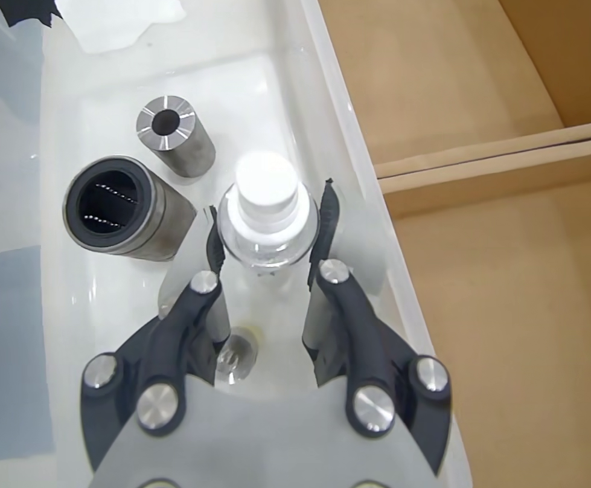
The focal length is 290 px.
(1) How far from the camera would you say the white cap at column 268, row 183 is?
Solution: 3.3 in
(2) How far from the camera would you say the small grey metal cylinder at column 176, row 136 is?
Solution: 6.4 in
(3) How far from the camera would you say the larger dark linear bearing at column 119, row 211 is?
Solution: 6.7 in
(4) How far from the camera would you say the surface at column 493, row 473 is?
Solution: 7.3 in
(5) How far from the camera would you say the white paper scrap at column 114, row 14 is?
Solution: 6.3 in
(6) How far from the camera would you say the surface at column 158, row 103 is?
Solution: 6.5 in
